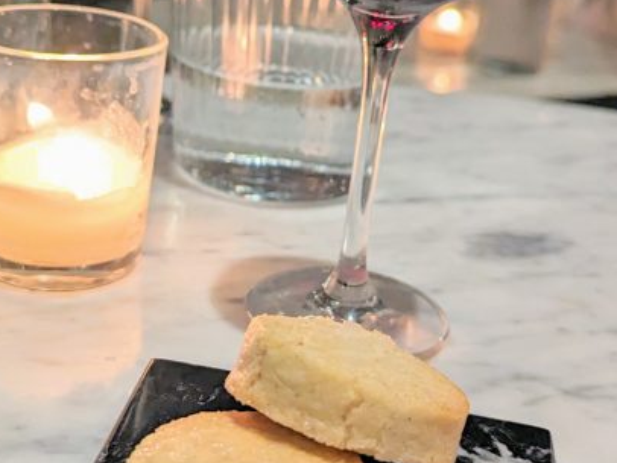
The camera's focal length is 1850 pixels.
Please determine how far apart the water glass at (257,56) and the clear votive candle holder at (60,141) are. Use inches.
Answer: 3.7 inches
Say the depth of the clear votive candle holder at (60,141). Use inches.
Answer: 17.9 inches
